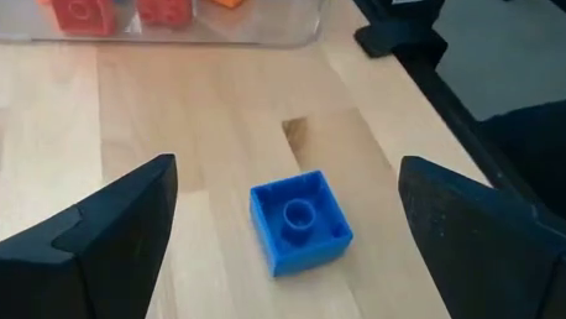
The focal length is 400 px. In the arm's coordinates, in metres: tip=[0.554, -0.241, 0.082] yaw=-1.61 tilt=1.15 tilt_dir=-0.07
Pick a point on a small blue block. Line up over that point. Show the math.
Small blue block: at (300, 220)
Spot straight below the gripper: (266, 290)
Offset right in the image ≈ 0.013 m
Offset up in the image ≈ 0.022 m
Image right, in the arm's axes = (cos(yaw), sin(yaw)) = (cos(-1.61), sin(-1.61)) = (-0.039, -0.999)
Image up, in the arm's axes = (-sin(yaw), cos(yaw)) = (0.999, -0.039)
Move = offset right * image right + offset up * image up = 0.013 * (-0.039, -0.999) + 0.022 * (0.999, -0.039) = (0.021, -0.014) m
Target = tip + move = (0.554, -0.241) + (0.021, -0.014) = (0.575, -0.255) m
Distance to move = sqrt(0.021^2 + (-0.014)^2) = 0.025 m
Lined up before moving (within 0.02 m)? 0.025 >= 0.02, so no
